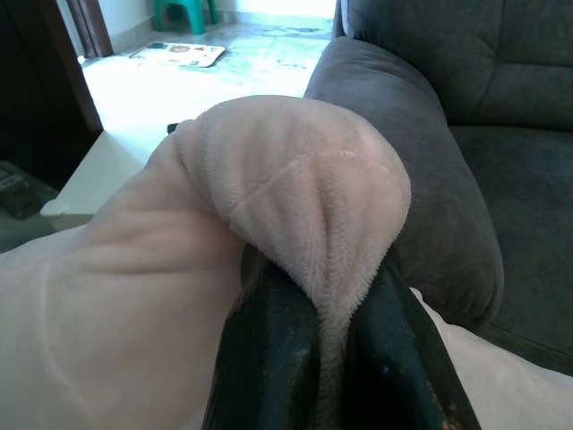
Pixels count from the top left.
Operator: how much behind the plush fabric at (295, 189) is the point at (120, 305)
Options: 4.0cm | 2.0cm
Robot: 4.0cm
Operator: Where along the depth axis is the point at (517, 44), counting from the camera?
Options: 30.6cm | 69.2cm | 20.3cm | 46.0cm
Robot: 69.2cm
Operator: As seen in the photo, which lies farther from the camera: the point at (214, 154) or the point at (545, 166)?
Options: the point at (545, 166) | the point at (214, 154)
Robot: the point at (545, 166)
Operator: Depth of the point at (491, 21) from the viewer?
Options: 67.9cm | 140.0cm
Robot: 67.9cm
